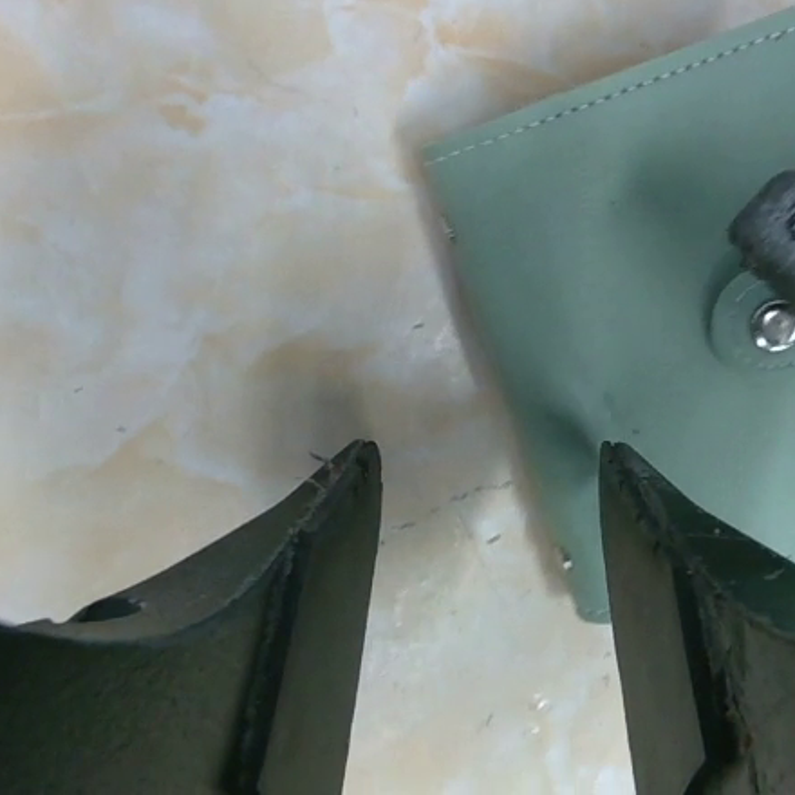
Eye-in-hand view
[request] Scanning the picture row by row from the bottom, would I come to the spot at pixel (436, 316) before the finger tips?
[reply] No.
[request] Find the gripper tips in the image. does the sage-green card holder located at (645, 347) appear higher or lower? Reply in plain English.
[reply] In the image, the sage-green card holder located at (645, 347) appears higher than the gripper tips.
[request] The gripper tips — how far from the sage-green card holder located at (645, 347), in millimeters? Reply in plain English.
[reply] 38 mm from the fingertips.
